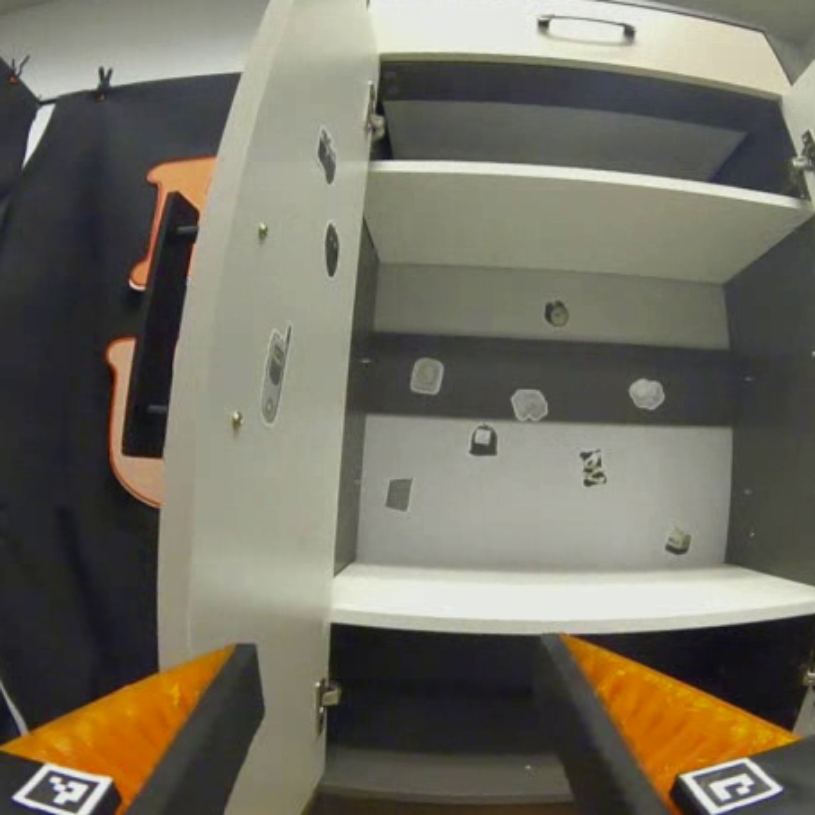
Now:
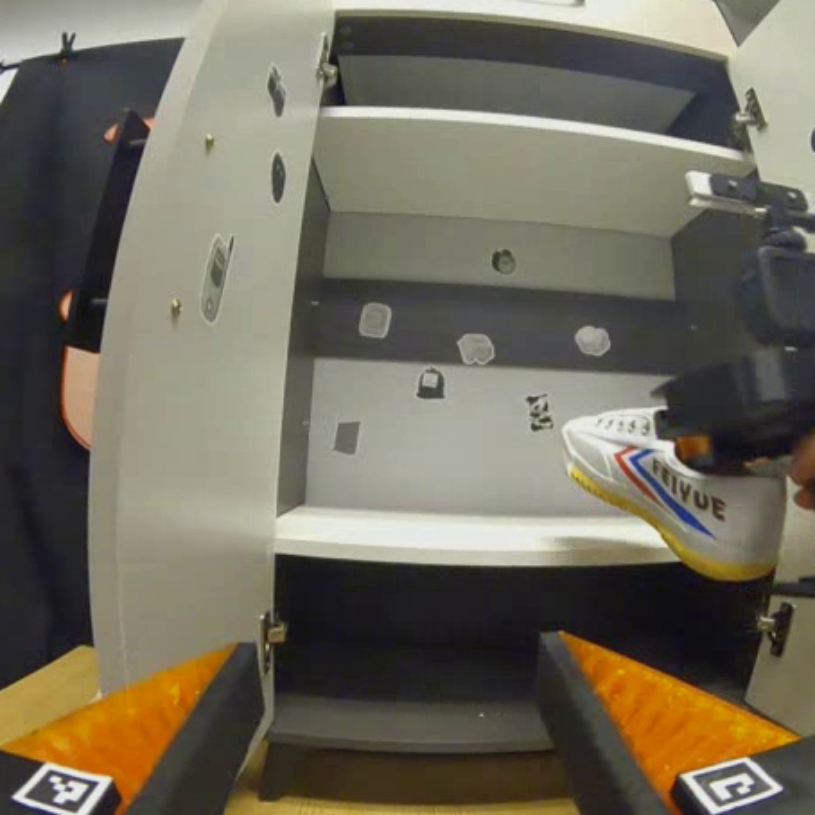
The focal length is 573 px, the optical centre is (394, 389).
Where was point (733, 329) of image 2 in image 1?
[789, 382]
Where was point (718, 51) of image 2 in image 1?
[772, 90]
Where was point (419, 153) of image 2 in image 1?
[471, 207]
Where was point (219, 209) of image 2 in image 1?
[275, 298]
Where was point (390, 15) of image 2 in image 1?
[435, 59]
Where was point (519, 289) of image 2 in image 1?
[572, 342]
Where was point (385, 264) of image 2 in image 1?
[436, 318]
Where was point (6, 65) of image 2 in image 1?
[43, 101]
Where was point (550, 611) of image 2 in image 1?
hidden
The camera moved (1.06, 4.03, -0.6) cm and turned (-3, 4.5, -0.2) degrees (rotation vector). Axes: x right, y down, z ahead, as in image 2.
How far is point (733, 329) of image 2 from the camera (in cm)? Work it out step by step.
Same point in image 1: (789, 382)
Lens distortion: too large to triangulate
Depth by eye ≈ 53.7 cm
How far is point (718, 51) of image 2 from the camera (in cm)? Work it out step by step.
Same point in image 1: (772, 90)
Lens distortion: too large to triangulate
Depth by eye ≈ 48.0 cm
